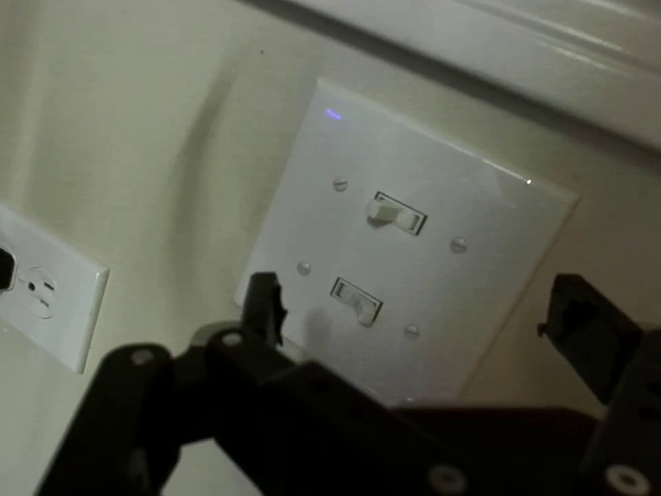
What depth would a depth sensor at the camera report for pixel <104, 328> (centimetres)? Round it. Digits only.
31
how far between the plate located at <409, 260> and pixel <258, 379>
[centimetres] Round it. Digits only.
14
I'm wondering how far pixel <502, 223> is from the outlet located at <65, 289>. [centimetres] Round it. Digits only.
26
